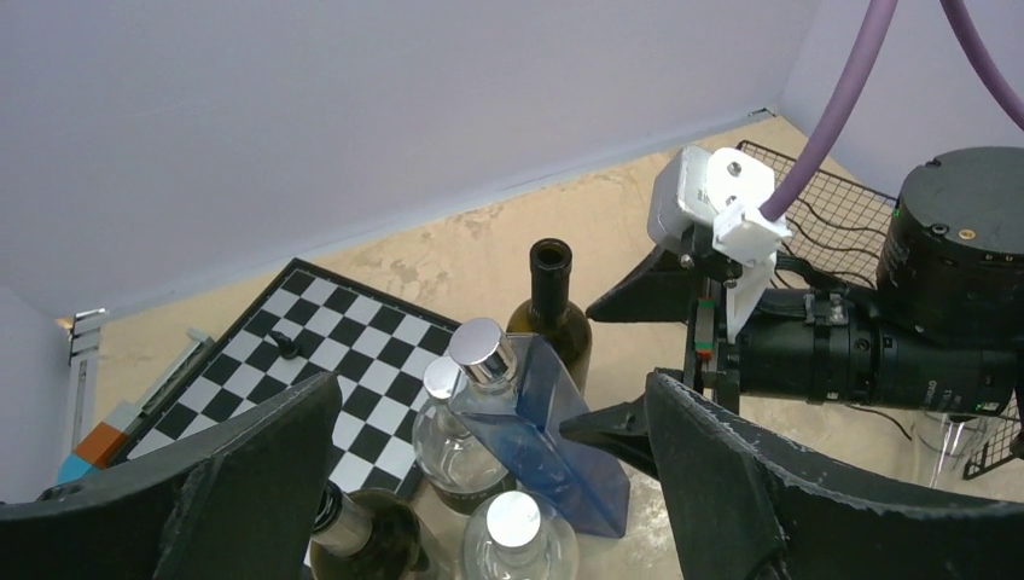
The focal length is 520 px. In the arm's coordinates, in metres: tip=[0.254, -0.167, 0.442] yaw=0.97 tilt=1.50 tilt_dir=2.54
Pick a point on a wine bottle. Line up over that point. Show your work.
Wine bottle: at (374, 544)
Spot straight below the gripper: (513, 539)
Error right in the image: about -0.088 m
Error up in the image: about 0.004 m
Image right, in the arm's axes = (cos(yaw), sin(yaw)) = (cos(0.97), sin(0.97)) = (0.565, 0.825)
Image up, in the arm's axes = (-sin(yaw), cos(yaw)) = (-0.825, 0.565)
Move = error right * image right + error up * image up = -0.088 * (0.565, 0.825) + 0.004 * (-0.825, 0.565) = (-0.053, -0.070) m
New position = tip + move = (0.254, -0.167) + (-0.053, -0.070) = (0.201, -0.237) m
Distance to move = sqrt((-0.053)^2 + (-0.070)^2) = 0.088 m
Lined up before the move (within 0.02 m)? 0.088 >= 0.02, so no
